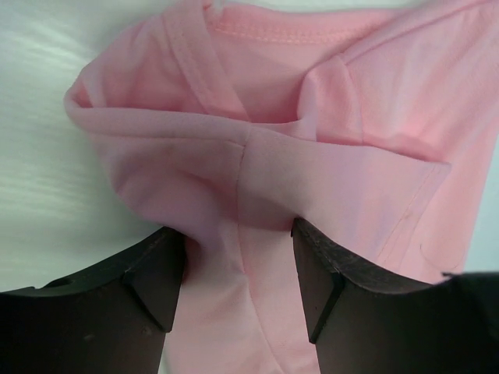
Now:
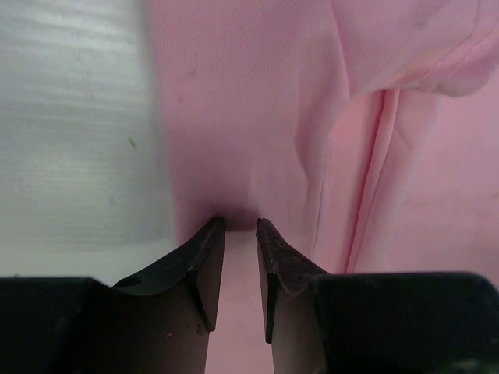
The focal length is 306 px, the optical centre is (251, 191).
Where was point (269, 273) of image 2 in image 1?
on the gripper
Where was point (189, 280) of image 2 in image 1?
on the gripper
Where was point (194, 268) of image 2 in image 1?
on the gripper
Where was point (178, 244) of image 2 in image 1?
on the gripper
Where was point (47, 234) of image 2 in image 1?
out of view
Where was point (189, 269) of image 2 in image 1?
on the gripper
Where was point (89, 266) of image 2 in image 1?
out of view
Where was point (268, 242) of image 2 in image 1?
on the gripper
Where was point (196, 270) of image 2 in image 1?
on the gripper
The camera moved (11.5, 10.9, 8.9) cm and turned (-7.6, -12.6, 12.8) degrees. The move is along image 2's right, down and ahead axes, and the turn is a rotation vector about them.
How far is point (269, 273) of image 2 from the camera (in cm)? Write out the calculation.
Match in image 1: it moves with the camera, so can't triangulate
Depth by eye ≈ 8.5 cm
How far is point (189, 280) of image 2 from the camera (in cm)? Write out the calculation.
Match in image 1: it moves with the camera, so can't triangulate
Depth by eye ≈ 8.1 cm
